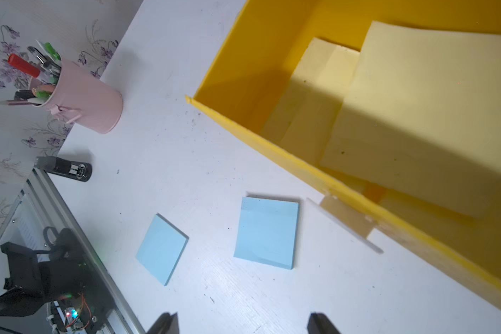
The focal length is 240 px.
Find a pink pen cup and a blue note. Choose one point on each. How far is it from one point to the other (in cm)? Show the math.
Pink pen cup: pixel (85, 102), depth ≈ 41.3 cm
Blue note: pixel (267, 228), depth ≈ 30.2 cm
Offset in the image plane ≈ 35.5 cm
Depth offset = 41.3 − 30.2 = 11.1 cm
Total distance = √(offset in the image plane² + depth offset²) = √(35.5² + 11.1²) = 37.2 cm
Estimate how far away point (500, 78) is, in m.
0.11
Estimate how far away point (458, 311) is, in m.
0.22
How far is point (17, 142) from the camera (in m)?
0.53
